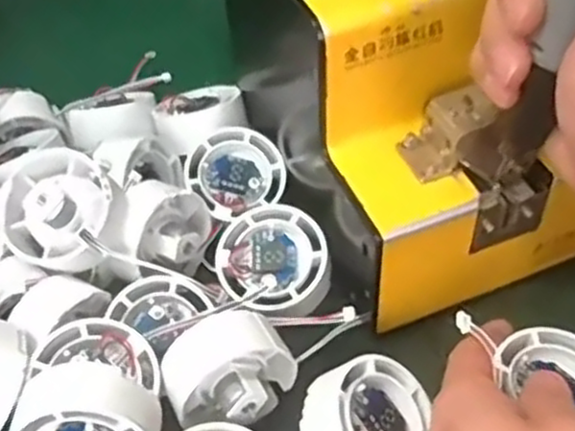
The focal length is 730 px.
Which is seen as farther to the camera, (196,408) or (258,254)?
(258,254)

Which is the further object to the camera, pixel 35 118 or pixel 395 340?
pixel 35 118

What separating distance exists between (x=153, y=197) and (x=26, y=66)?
124.6 centimetres

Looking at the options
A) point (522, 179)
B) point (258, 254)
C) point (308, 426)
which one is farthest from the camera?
point (258, 254)

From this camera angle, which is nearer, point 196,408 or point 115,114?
point 196,408

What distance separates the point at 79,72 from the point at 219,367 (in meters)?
1.317

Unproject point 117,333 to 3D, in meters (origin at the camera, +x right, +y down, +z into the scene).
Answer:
(-0.072, 0.050, 0.308)

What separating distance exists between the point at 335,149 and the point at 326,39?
0.188 feet

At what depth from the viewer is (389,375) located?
30.7 cm

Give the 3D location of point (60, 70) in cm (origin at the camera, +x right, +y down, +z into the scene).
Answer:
(-45.9, -29.2, 149.7)

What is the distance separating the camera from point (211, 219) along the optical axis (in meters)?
0.389

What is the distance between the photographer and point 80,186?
34.6cm

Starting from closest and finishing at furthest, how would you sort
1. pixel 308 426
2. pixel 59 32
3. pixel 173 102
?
pixel 308 426, pixel 173 102, pixel 59 32

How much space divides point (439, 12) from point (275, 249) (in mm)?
132

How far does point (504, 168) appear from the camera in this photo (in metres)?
0.323

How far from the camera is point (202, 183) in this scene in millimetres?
391

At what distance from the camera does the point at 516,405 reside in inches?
10.02

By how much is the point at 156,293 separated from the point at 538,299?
18.5cm

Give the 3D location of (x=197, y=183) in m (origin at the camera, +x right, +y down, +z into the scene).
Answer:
(-0.048, -0.017, 0.390)

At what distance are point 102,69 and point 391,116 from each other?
1.289 metres

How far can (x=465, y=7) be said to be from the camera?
303mm

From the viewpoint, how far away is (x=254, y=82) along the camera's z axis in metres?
0.436

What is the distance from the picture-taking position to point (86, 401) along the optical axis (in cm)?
25.6
